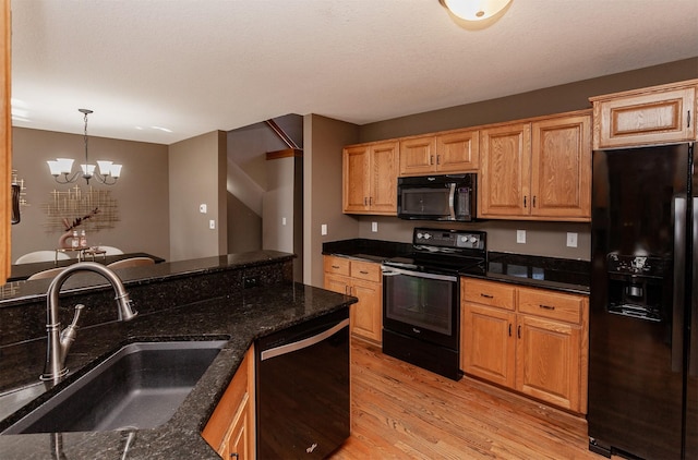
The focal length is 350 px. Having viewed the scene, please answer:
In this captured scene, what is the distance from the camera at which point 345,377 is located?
75.5 inches

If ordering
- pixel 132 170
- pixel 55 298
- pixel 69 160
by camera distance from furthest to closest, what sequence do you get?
pixel 132 170 → pixel 69 160 → pixel 55 298

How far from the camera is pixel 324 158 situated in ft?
12.3

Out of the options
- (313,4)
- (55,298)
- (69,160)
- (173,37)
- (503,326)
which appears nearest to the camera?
(55,298)

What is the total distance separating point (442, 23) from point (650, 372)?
220 cm

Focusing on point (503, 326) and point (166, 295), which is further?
point (503, 326)

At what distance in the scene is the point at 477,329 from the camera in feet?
8.96

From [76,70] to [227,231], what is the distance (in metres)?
2.85

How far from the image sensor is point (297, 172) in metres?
4.62

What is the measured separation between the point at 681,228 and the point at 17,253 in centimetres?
636

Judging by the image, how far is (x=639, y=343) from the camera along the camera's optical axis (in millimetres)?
1920

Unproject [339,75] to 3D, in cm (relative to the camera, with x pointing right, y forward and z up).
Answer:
(-7, 260, 115)

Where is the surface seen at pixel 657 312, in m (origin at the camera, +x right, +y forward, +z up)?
(1.65, 1.87, -0.44)

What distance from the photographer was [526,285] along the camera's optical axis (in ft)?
8.07

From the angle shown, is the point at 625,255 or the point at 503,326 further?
the point at 503,326

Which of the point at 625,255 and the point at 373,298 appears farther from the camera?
the point at 373,298

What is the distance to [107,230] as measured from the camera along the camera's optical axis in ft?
16.3

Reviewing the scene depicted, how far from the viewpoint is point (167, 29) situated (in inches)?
77.2

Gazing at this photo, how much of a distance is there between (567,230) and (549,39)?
4.88 ft

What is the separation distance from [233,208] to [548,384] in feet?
15.2

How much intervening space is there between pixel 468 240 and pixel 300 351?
2226mm

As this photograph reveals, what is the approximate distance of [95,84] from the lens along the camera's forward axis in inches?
111

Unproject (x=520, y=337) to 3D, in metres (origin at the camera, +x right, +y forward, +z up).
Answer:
(1.24, 2.51, -0.77)
